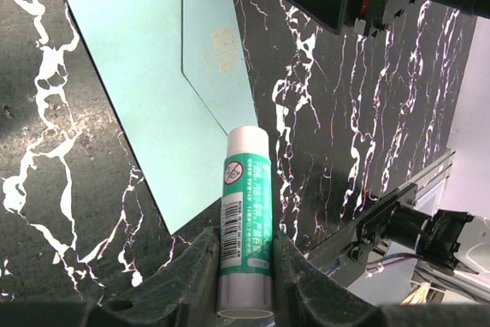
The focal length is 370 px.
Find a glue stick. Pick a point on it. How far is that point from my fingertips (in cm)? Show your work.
Where the fingertips would meet: at (244, 233), depth ≈ 14.9 cm
Glue stick: at (245, 204), depth ≈ 13.4 cm
Ahead = object depth − fingertip depth = 13.4 − 14.9 = -1.5 cm
Right of the fingertips ≈ 0.1 cm
Down from the fingertips ≈ -1.2 cm
Distance = √(ahead² + right² + down²) = √((-1.5)² + 0.1² + (-1.2)²) = 1.9 cm
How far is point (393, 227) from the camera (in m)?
0.602
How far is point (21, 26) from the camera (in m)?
0.175
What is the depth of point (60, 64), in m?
0.192
